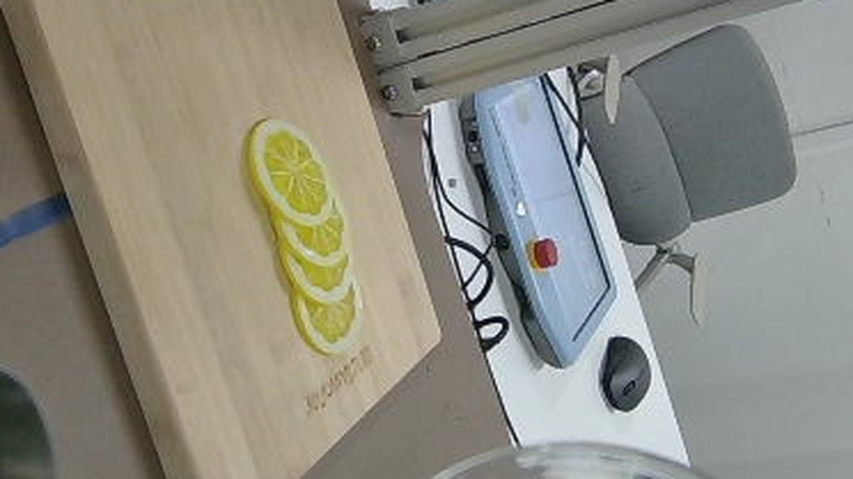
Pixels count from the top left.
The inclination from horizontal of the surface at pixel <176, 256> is 1°.
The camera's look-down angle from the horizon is 29°.
